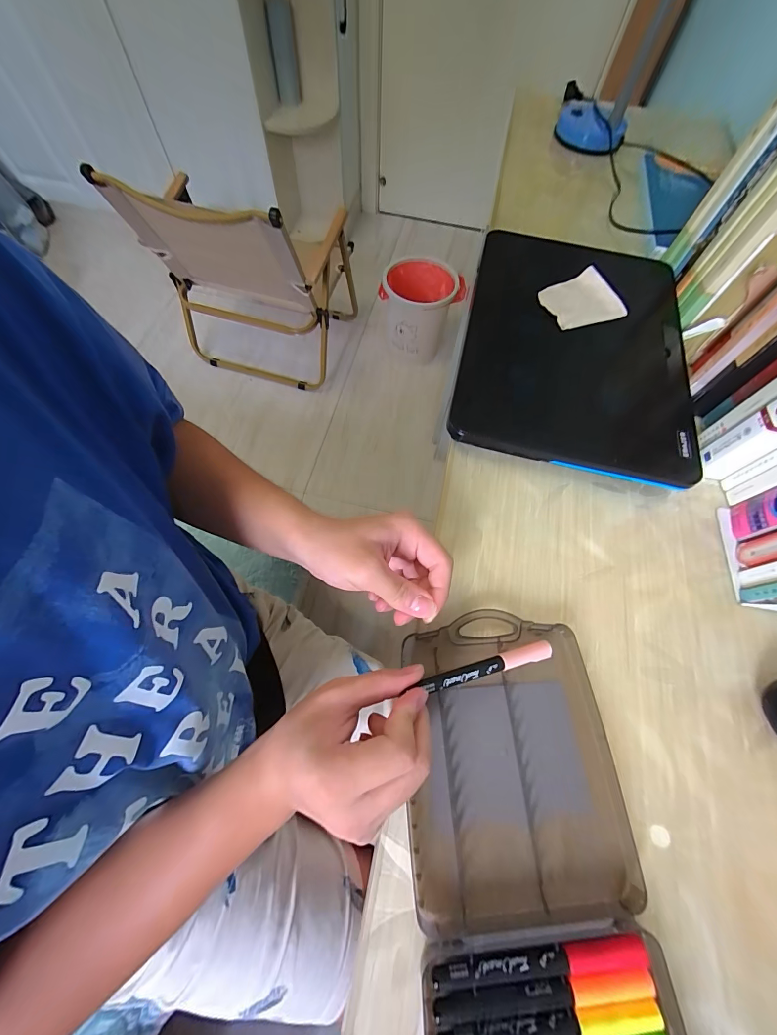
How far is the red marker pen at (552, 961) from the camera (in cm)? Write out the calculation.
Edges: (431, 977), (646, 950)
Physical span parallel to the image plane ≈ 13.5 cm
Apparent span = sqrt((646 - 431)^2 + (977 - 950)^2) = 217 px
Focal length ≈ 360 px
Depth = focal length * physical span / apparent span = 360 * 13.5 / 217 = 22.4 cm
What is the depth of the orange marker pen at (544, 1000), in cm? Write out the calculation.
Edges: (431, 1014), (653, 981)
Physical span parallel to the image plane ≈ 13.6 cm
Apparent span = sqrt((653 - 431)^2 + (1014 - 981)^2) = 224 px
Depth = focal length * physical span / apparent span = 360 * 13.6 / 224 = 21.9 cm
